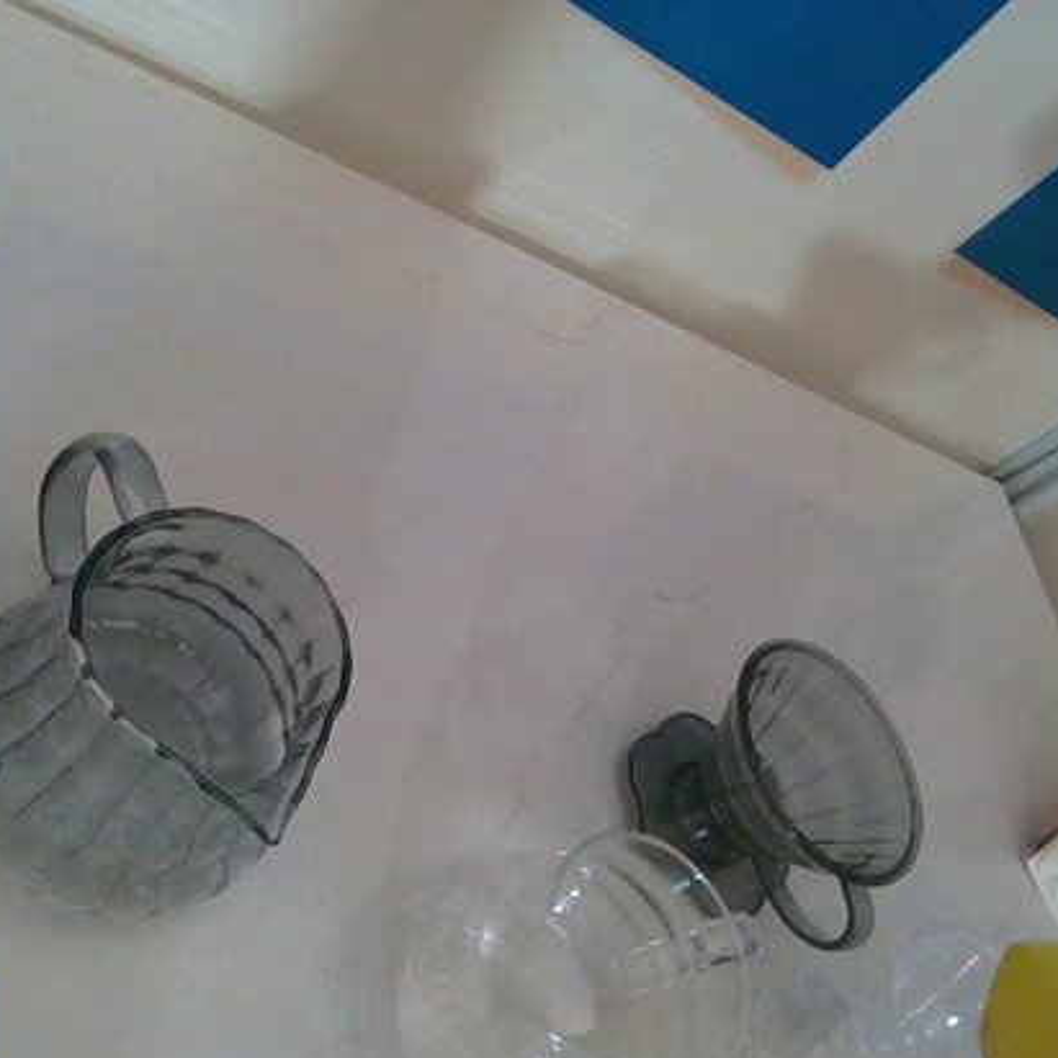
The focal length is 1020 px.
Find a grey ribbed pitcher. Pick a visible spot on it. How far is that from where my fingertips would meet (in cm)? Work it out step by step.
Where the fingertips would meet: pixel (481, 993), depth ~ 9.4 cm
Grey ribbed pitcher: pixel (186, 770), depth ~ 24.5 cm
Ahead = object depth - fingertip depth = 24.5 - 9.4 = 15.1 cm
Right of the fingertips ~ -6.9 cm
Down from the fingertips ~ 0.2 cm
Distance = sqrt(ahead**2 + right**2 + down**2) = sqrt(15.1**2 + (-6.9)**2 + 0.2**2) = 16.6 cm
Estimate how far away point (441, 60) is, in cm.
52.1
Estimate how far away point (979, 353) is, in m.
0.759
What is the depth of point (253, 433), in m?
0.429
